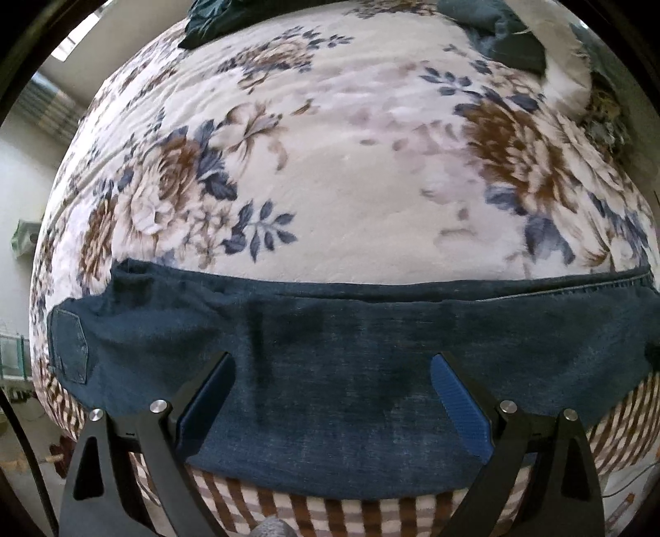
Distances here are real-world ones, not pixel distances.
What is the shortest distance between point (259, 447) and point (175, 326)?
0.420 feet

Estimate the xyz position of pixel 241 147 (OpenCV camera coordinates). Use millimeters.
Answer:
(-98, -146, 236)

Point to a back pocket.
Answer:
[68, 347]

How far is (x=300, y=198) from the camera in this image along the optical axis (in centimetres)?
20.6

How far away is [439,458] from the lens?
130 mm

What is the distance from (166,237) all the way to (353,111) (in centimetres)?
24.2

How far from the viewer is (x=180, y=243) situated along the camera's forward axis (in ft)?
0.74

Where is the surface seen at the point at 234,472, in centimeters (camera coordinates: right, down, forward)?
(-7.9, 15.8, 15.1)

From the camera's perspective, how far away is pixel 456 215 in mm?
176

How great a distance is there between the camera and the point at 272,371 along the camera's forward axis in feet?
0.56

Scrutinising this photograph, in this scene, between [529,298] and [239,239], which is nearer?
[529,298]

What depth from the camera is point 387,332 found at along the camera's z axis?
0.533 feet

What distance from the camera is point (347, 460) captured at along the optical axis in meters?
0.14

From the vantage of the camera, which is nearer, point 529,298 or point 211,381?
point 211,381

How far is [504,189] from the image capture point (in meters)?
0.17

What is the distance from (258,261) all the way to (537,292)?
0.23 meters

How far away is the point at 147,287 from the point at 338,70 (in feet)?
1.10

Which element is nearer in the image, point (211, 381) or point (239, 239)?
point (211, 381)

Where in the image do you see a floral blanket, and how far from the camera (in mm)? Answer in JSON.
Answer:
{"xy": [351, 144], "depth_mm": 208}
